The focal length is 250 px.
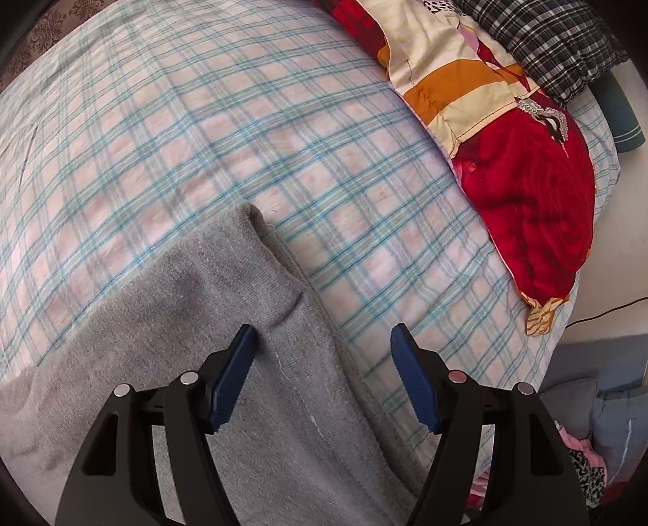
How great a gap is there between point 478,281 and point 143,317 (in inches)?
8.91

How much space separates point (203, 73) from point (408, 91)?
0.540 feet

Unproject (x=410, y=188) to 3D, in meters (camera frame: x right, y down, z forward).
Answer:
(0.065, -0.056, 0.167)

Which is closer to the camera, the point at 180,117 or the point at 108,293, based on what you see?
the point at 108,293

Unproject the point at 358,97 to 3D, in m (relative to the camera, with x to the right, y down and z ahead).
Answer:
(0.030, -0.138, 0.169)

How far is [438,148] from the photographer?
0.598ft

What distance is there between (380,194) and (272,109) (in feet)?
0.317

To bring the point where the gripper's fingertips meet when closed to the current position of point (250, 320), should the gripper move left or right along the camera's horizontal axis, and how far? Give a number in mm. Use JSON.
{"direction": "left", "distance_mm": 35}

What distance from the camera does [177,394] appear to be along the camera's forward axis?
63 mm

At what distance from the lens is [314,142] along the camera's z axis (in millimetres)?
153

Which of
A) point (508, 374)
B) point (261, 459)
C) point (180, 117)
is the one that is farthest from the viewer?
point (508, 374)

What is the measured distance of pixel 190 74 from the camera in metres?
0.132

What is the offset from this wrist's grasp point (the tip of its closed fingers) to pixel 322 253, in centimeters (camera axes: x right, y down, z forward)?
(0.1, -4.2, 1.5)

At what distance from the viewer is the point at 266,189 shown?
14.1cm

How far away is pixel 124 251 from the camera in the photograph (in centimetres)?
11.3

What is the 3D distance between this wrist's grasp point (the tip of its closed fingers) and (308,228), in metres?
0.059

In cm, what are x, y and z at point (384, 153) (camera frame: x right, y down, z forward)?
(4.6, -8.3, 16.6)

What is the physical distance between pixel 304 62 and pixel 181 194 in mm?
154

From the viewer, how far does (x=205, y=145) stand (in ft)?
0.435

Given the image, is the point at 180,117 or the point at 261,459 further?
the point at 180,117

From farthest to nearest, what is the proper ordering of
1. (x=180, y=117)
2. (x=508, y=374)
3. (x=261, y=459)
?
(x=508, y=374) → (x=180, y=117) → (x=261, y=459)

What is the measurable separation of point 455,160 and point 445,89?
0.064 meters

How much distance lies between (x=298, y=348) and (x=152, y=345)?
7.8 centimetres

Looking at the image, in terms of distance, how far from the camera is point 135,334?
101 millimetres

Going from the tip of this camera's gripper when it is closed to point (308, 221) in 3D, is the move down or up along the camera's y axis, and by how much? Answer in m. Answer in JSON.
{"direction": "up", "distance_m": 0.061}

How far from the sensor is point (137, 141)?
0.118 metres

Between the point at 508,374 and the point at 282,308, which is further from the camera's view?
the point at 508,374
